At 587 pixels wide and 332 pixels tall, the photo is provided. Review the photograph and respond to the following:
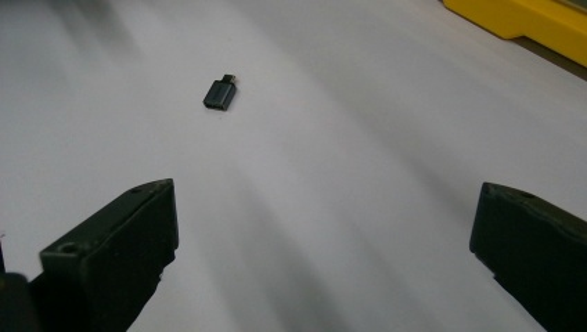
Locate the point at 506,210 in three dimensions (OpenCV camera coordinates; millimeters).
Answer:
(55, 12, 76)

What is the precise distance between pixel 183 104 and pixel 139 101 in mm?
32

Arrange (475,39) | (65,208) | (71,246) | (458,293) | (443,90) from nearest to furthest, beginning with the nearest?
1. (71,246)
2. (458,293)
3. (65,208)
4. (443,90)
5. (475,39)

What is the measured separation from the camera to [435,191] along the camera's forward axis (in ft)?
0.50

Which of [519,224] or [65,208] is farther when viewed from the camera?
[65,208]

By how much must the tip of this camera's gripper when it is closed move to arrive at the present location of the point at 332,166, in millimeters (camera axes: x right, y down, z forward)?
(13, -6, 51)

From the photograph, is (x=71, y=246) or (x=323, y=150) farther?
(x=323, y=150)

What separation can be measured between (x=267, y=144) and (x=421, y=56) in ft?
0.40

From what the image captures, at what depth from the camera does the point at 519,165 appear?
0.511ft

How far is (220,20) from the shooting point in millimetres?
237

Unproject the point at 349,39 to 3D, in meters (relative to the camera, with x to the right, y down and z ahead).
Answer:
(0.040, -0.090, 0.214)

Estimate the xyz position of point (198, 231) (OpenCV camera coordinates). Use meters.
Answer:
(-0.047, 0.033, 0.151)

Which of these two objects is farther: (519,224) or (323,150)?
(323,150)

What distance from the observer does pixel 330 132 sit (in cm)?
17.5

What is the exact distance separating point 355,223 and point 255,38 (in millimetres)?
155

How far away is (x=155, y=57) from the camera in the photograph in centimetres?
22.0

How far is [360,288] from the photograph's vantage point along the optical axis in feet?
0.43

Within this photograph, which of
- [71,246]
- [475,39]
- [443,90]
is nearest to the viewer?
[71,246]

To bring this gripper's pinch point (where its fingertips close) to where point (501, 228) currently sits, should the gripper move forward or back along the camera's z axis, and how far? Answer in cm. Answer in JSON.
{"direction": "back", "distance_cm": 3.4}

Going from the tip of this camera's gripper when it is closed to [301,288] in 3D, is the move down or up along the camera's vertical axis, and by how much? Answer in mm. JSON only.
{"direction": "down", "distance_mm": 48}

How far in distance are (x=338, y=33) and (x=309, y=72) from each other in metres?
0.04

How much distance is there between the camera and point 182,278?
0.460ft

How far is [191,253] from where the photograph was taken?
0.15m

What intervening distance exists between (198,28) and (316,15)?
92 mm

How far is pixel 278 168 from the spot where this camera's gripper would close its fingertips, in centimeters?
5.6

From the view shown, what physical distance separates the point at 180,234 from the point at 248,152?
0.06 m

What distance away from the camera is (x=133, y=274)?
66mm
